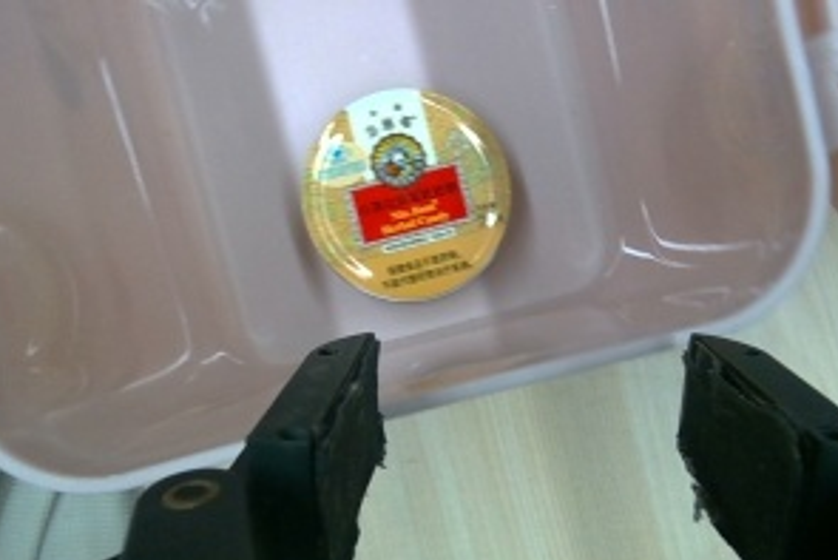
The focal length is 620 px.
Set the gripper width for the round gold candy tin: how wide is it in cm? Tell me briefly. Best guess: 6.8 centimeters.
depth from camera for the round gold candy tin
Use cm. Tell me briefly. 20.4 centimeters, roughly.
